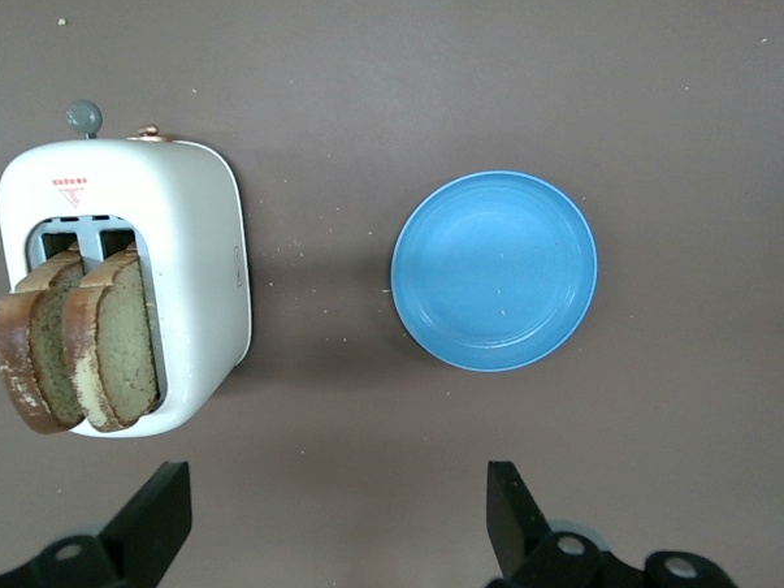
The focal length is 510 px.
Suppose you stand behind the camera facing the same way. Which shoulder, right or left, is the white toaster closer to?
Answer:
Left.
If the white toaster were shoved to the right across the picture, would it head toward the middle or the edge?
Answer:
The middle.
